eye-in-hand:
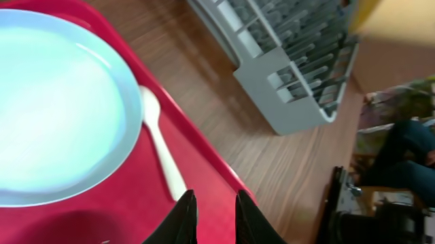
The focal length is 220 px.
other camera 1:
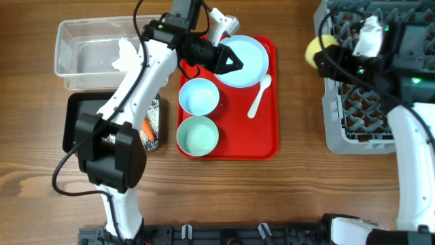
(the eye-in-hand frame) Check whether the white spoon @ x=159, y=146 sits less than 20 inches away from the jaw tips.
Yes
